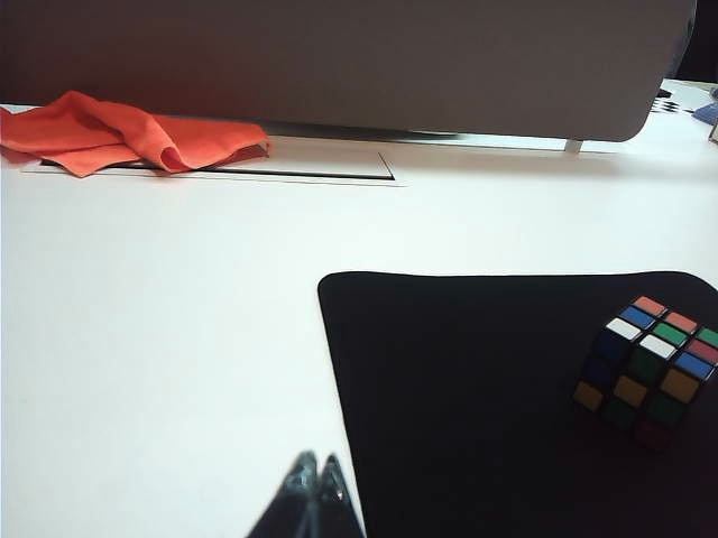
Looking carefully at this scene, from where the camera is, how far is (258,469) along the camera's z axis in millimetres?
257

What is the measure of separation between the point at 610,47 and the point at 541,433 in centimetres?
60.1

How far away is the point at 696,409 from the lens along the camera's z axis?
1.070ft

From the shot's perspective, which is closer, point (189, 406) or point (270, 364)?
point (189, 406)

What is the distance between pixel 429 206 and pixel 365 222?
88 mm

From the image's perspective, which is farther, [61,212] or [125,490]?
[61,212]

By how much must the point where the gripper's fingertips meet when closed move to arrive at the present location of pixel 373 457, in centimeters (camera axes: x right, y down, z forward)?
(1.2, 6.0, 17.2)

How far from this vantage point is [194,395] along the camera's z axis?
0.958 ft

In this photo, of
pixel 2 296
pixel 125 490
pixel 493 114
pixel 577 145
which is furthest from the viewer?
pixel 577 145

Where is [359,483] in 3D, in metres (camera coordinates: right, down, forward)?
(-0.004, 0.106, 0.254)

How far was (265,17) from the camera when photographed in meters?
0.594

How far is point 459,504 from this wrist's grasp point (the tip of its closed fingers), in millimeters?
181

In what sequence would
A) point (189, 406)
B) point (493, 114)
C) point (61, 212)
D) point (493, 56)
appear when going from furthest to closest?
point (493, 114) → point (493, 56) → point (61, 212) → point (189, 406)

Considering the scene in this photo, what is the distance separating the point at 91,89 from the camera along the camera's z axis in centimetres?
61.1

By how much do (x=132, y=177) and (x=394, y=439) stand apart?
400 mm

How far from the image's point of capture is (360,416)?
0.290 m

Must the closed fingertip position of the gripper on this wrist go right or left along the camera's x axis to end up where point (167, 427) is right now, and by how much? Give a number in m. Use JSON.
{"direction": "left", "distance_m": 0.097}

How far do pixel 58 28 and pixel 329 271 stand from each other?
1.441 ft

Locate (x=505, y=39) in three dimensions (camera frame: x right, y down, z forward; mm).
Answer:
(176, -296, 657)

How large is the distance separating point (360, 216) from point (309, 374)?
232 mm

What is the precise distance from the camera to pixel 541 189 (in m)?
0.637

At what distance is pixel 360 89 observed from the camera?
663 millimetres

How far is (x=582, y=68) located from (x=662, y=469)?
582 millimetres

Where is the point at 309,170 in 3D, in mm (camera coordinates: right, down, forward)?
(-70, -117, 599)

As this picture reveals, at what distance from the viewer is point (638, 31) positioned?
0.683 meters

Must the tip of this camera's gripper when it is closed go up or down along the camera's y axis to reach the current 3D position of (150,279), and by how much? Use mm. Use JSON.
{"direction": "up", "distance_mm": 31}

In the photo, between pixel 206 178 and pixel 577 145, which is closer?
pixel 206 178
